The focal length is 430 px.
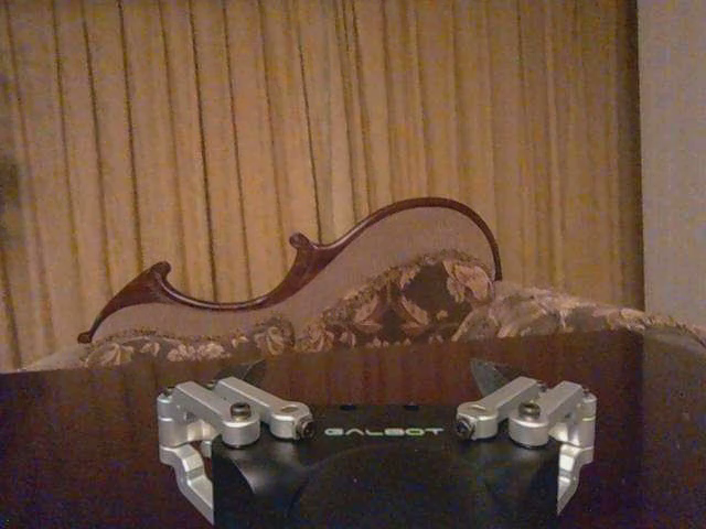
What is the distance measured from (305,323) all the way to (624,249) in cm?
182.5

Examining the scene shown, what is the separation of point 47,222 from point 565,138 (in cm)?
271.1

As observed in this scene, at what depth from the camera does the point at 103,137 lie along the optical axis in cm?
215.3

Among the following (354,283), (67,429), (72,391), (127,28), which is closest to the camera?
(67,429)

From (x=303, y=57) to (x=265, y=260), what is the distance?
105.0 cm

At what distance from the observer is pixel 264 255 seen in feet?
7.393

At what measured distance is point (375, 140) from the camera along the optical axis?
221.5 centimetres

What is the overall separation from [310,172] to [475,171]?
0.864m

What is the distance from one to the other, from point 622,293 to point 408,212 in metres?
1.448

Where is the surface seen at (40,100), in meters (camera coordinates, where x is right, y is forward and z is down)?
(-1.532, 2.127, -0.834)

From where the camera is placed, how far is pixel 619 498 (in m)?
0.239

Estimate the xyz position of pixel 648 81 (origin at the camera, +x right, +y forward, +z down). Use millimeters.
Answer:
(1274, 1817, -796)

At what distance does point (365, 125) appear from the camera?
2.208 meters

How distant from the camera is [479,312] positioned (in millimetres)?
1269

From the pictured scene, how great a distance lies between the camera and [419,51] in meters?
2.209

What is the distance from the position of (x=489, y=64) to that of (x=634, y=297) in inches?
58.32

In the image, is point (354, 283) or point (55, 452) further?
point (354, 283)

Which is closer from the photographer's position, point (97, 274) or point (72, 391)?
point (72, 391)

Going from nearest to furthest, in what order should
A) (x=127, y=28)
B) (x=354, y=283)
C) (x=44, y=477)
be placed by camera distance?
1. (x=44, y=477)
2. (x=354, y=283)
3. (x=127, y=28)

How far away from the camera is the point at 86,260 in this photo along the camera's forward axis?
220.9 cm

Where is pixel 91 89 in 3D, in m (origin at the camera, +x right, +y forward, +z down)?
(-1.283, 2.133, -0.891)

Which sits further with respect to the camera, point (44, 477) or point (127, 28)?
point (127, 28)

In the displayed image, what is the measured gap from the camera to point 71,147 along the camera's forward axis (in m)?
2.151
